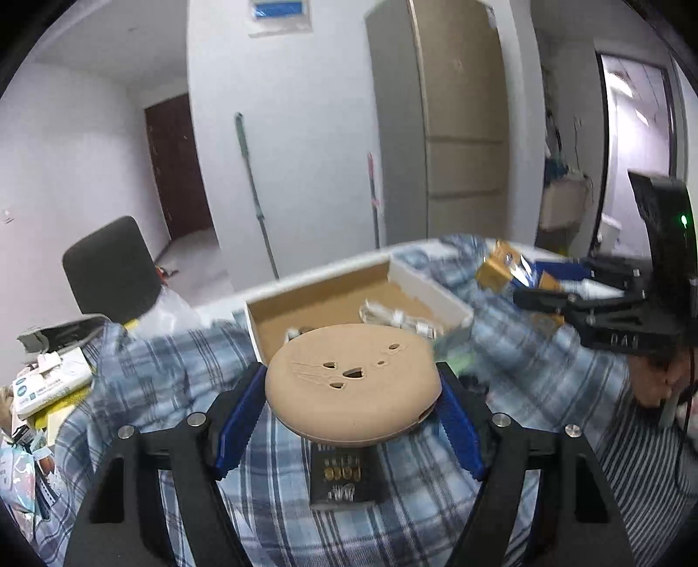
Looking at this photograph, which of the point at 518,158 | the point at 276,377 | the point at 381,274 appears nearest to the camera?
the point at 276,377

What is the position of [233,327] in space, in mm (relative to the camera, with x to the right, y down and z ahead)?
(-158, 45, 343)

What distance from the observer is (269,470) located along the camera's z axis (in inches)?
7.62

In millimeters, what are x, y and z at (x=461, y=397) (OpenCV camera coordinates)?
(41, 38, 87)

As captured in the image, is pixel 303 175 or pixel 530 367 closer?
pixel 530 367

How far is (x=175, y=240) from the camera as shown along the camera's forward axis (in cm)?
342.1

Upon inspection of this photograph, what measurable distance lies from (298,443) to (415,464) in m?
0.107

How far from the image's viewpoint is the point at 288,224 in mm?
1355

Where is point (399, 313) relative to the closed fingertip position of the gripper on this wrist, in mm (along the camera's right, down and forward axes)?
(65, -11, 202)

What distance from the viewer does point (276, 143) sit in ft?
3.708

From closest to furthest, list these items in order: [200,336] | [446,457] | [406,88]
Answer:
[446,457] → [200,336] → [406,88]

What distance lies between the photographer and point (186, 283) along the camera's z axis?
2210 mm

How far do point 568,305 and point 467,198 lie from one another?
1.110 metres

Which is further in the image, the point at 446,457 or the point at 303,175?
the point at 303,175

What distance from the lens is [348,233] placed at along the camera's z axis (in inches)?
59.21

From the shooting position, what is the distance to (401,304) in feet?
1.262

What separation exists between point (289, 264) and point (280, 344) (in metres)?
1.189

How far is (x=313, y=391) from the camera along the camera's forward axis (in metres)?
0.094

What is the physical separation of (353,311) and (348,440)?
0.295m

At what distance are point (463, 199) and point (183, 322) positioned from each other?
115.0 cm

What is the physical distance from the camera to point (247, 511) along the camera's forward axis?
0.481 feet

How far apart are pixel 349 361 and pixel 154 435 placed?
0.274 feet

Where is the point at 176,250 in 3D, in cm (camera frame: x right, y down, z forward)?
(-232.5, -59.6, 304.2)

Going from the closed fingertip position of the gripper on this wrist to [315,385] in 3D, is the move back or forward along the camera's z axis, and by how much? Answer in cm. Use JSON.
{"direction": "back", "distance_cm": 3.3}

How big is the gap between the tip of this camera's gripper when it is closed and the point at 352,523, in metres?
0.141

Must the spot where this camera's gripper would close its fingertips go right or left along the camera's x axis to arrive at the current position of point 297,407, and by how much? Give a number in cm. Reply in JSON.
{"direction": "left", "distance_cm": 1.8}

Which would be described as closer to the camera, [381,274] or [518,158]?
[381,274]
